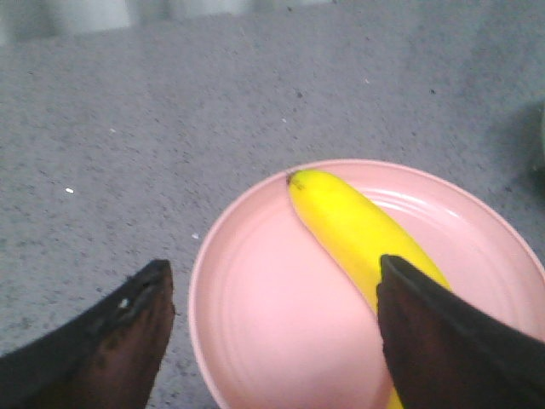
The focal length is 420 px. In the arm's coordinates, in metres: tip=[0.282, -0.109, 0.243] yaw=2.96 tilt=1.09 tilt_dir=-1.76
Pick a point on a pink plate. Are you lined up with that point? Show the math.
Pink plate: at (286, 336)
Going straight down, the gripper lands: below the image
Error right in the image ≈ 0.015 m
Error up in the image ≈ 0.045 m
Image right, in the arm's axes = (cos(yaw), sin(yaw)) = (cos(2.96), sin(2.96)) = (-0.984, 0.181)
Image up, in the arm's axes = (-sin(yaw), cos(yaw)) = (-0.181, -0.984)
Move = error right * image right + error up * image up = 0.015 * (-0.984, 0.181) + 0.045 * (-0.181, -0.984) = (-0.023, -0.042) m
Goal = tip + move = (0.282, -0.109) + (-0.023, -0.042) = (0.259, -0.151) m
Length of the move = sqrt((-0.023)^2 + (-0.042)^2) = 0.048 m
Lined up (within 0.02 m)? 0.048 >= 0.02, so no
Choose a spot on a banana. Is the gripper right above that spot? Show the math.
Banana: at (347, 223)
Going straight down, the gripper lands: below the image
Error right in the image ≈ 0.048 m
Error up in the image ≈ 0.097 m
Image right, in the arm's axes = (cos(yaw), sin(yaw)) = (cos(2.96), sin(2.96)) = (-0.984, 0.181)
Image up, in the arm's axes = (-sin(yaw), cos(yaw)) = (-0.181, -0.984)
Move = error right * image right + error up * image up = 0.048 * (-0.984, 0.181) + 0.097 * (-0.181, -0.984) = (-0.065, -0.087) m
Goal = tip + move = (0.282, -0.109) + (-0.065, -0.087) = (0.217, -0.196) m
Length of the move = sqrt((-0.065)^2 + (-0.087)^2) = 0.109 m
Lined up (within 0.02 m)? 0.109 >= 0.02, so no
